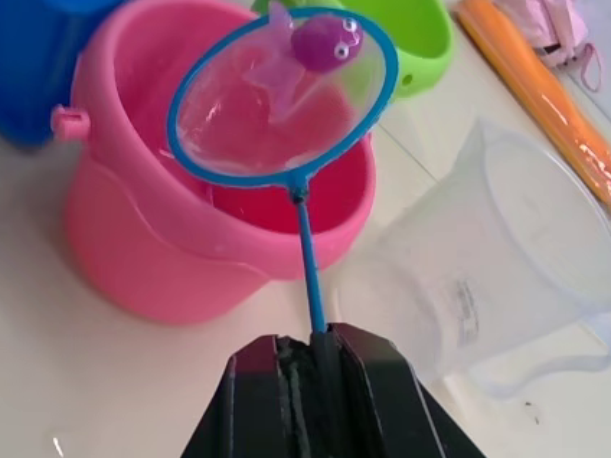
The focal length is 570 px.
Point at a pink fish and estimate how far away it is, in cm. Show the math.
Location: (322, 41)
Edges: (286, 113), (319, 15)
Size in pixels = sqrt((319 - 286)^2 + (113 - 15)^2) = 103 px
Real size: about 3.3 cm
Depth = focal length * real size / size in pixels = 570 * 3.3 / 103 = 18.3 cm
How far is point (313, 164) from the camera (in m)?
0.182
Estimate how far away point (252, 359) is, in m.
0.075
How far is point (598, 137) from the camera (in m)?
0.598
